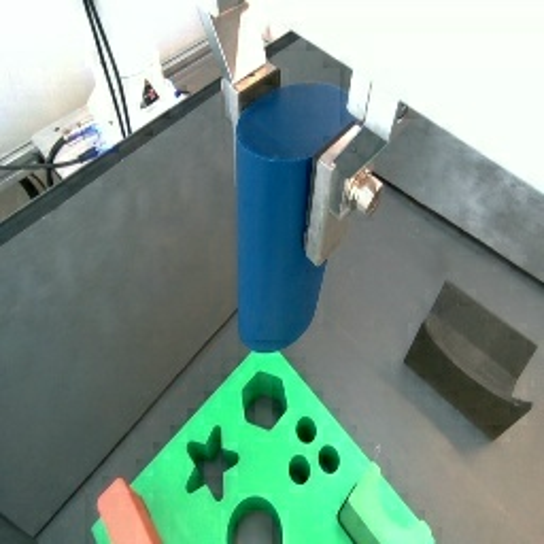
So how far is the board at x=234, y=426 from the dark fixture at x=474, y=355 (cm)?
approx 32.6 centimetres
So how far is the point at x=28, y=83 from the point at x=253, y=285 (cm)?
approx 76.9 centimetres
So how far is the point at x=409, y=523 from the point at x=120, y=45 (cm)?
approx 59.8 centimetres
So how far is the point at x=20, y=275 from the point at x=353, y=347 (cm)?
approx 40.0 centimetres
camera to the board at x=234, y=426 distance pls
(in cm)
The board at x=234, y=426 sits about 35.8 centimetres away.
